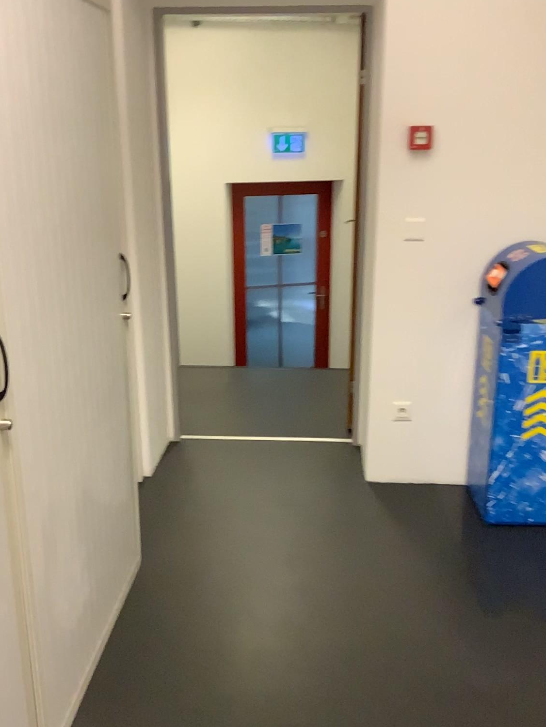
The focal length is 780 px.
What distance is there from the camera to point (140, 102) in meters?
3.19

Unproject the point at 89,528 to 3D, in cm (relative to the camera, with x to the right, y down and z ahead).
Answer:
(-53, 47, 222)

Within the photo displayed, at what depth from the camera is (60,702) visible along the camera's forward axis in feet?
6.55

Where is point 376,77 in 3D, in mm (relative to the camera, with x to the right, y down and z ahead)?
(430, -1184, 3259)

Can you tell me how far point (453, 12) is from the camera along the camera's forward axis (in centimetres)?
296

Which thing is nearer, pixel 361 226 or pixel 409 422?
pixel 409 422

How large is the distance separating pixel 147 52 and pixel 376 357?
160 centimetres

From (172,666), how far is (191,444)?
173 cm

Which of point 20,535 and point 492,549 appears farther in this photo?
point 492,549

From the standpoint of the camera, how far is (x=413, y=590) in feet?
8.80

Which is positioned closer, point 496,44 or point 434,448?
point 496,44

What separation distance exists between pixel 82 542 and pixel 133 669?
437mm

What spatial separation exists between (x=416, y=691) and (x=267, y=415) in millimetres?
2243

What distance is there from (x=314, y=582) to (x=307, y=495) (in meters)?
0.69

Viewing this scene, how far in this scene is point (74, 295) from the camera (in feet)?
6.71

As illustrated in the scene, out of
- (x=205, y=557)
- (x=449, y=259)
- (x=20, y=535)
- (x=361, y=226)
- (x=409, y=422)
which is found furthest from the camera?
(x=361, y=226)

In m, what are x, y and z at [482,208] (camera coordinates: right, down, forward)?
(0.84, -0.62, 3.15)

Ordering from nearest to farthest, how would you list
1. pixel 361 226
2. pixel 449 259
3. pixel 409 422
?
1. pixel 449 259
2. pixel 409 422
3. pixel 361 226

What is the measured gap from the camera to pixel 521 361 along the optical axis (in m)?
2.92

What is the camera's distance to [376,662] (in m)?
2.31

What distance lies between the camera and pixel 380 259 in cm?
326

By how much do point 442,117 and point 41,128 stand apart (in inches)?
70.9

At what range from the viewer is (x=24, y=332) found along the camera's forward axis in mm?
1689
